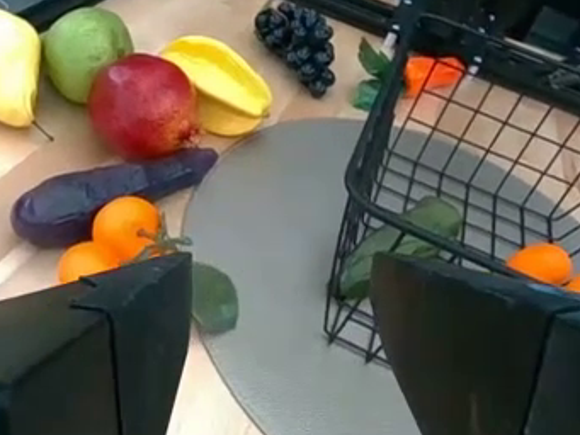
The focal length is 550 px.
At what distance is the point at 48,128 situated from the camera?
448mm

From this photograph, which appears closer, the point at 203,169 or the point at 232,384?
the point at 232,384

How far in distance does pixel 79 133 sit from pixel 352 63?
1.296ft

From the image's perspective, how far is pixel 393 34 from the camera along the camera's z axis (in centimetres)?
77.4

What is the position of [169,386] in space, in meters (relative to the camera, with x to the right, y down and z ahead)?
(-0.019, 0.026, 0.084)

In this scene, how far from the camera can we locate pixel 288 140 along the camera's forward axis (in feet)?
1.786

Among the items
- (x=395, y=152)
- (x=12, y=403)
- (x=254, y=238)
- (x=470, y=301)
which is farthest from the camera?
(x=395, y=152)

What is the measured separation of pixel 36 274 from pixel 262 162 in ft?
0.753

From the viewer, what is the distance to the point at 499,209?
0.550 metres

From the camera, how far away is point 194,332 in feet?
1.155

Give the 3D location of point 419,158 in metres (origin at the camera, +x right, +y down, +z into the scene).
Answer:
(0.130, -0.060, 0.576)

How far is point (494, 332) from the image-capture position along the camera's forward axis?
0.070 metres

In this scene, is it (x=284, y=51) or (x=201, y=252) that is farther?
(x=284, y=51)

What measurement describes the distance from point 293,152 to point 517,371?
475 millimetres

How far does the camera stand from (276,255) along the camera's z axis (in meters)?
0.421

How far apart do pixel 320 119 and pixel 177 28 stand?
223 millimetres

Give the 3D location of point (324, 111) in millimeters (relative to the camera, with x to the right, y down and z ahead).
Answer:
(36, -117, 607)

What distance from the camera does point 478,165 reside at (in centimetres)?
58.9

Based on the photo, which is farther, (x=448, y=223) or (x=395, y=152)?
(x=395, y=152)

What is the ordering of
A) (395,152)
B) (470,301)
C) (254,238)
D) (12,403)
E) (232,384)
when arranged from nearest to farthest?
(12,403)
(470,301)
(232,384)
(254,238)
(395,152)

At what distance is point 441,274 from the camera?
84 mm

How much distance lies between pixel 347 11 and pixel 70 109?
1.606 feet

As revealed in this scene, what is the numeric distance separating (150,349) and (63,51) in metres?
0.425
